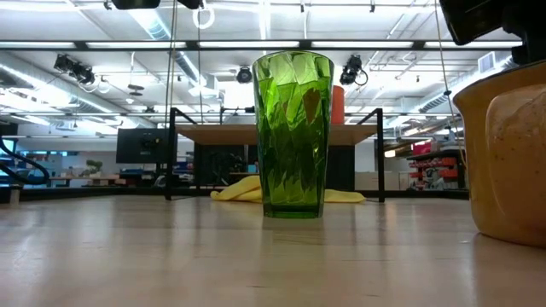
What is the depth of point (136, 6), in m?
0.345
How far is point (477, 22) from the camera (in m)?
0.269
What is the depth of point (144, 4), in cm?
35.0
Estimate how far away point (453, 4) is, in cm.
26.4
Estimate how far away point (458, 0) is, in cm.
25.3
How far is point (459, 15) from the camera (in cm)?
25.8
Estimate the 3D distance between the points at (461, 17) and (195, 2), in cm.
26.0
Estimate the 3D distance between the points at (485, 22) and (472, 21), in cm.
1.4
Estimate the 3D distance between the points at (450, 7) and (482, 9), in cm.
2.7
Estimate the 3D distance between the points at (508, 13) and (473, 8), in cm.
4.6
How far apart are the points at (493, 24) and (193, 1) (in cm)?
29.8
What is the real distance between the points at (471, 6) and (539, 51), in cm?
7.4
